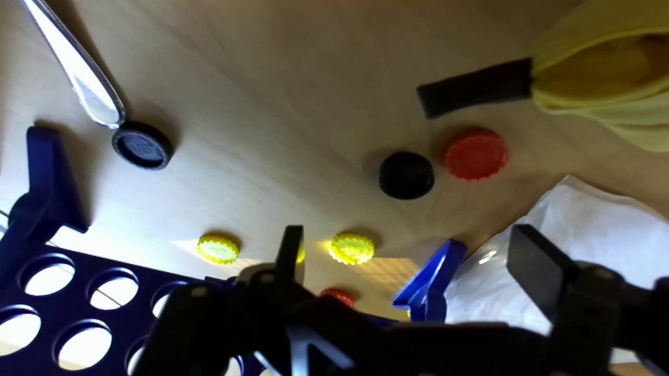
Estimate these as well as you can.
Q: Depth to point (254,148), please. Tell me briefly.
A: 0.217 meters from the camera.
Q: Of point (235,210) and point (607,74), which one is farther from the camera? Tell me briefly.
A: I think point (235,210).
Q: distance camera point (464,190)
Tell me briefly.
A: Close to 0.225 meters.
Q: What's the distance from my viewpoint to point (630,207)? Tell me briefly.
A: The depth is 0.215 meters.
